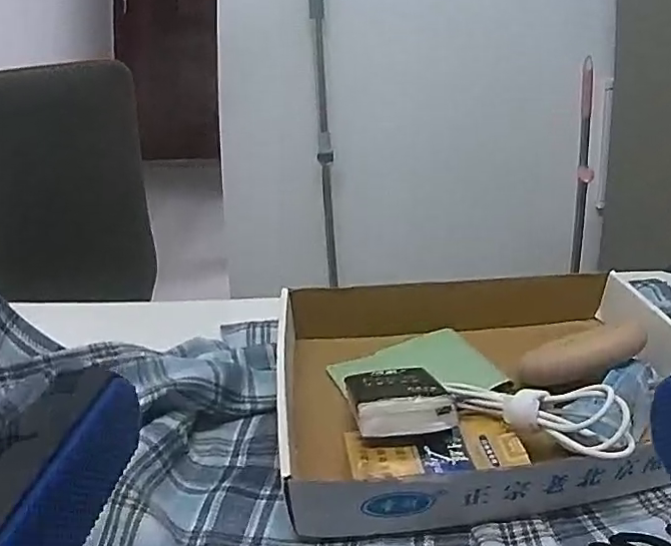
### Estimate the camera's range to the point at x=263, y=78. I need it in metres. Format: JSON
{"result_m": 1.37}

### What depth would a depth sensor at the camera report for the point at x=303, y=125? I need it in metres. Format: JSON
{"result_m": 1.41}

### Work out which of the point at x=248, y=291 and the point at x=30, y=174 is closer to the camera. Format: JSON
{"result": "point at x=30, y=174"}

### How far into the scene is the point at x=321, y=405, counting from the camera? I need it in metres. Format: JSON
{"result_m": 0.36}

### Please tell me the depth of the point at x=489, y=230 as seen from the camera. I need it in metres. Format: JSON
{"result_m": 1.51}

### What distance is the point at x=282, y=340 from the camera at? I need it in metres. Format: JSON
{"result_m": 0.35}

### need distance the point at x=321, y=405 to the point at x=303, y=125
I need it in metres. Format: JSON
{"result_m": 1.13}

